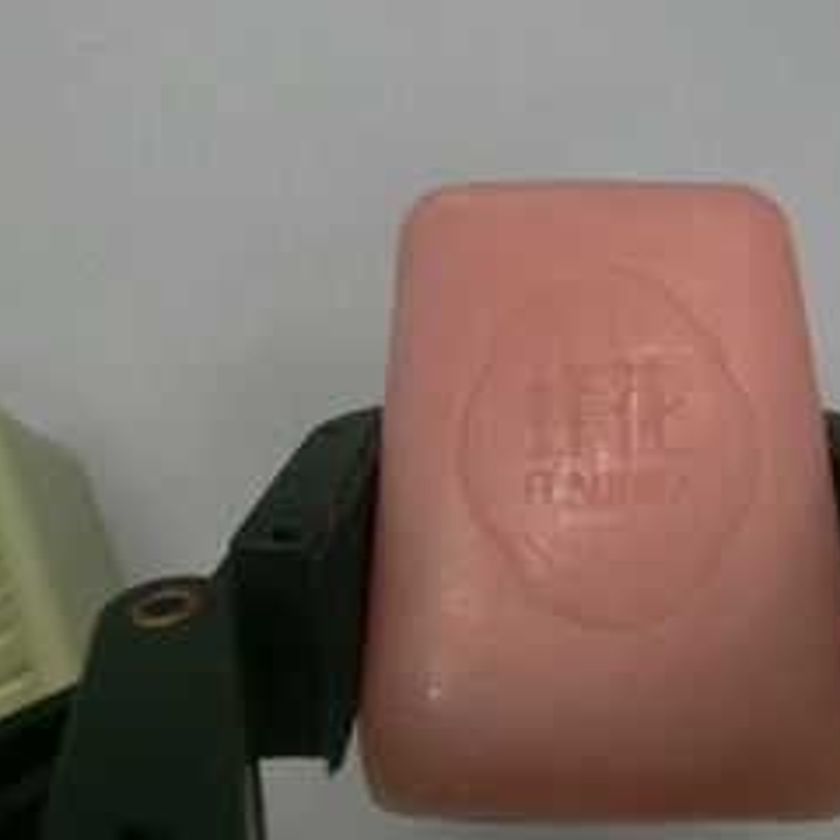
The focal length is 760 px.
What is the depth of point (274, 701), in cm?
7.2
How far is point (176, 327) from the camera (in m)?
0.197
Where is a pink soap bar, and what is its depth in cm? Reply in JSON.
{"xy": [617, 680], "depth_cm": 7.4}
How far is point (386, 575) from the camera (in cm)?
8.0
